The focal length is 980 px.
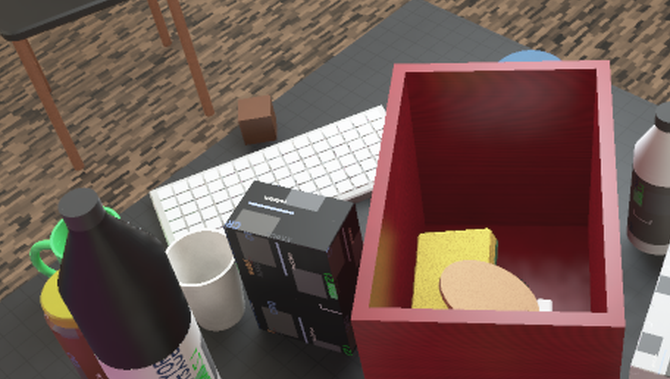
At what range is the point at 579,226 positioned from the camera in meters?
1.041

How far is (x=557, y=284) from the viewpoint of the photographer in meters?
0.993

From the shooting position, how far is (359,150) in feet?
3.793

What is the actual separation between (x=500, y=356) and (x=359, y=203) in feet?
1.343

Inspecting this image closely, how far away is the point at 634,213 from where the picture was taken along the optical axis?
3.237 feet

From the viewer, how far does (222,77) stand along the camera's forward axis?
2.853 metres

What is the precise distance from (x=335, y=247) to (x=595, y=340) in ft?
0.863

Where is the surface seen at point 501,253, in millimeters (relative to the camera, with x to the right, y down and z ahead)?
(177, 68, 1033)

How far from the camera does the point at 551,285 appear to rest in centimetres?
99.3

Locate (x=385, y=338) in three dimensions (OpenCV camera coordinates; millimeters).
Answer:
(39, 114, 743)

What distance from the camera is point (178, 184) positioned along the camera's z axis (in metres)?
1.163

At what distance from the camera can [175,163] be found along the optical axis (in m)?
2.624

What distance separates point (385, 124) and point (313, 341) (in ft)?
0.812

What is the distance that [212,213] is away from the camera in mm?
1121

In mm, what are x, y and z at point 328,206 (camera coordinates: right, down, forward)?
(-6, 16, 900)
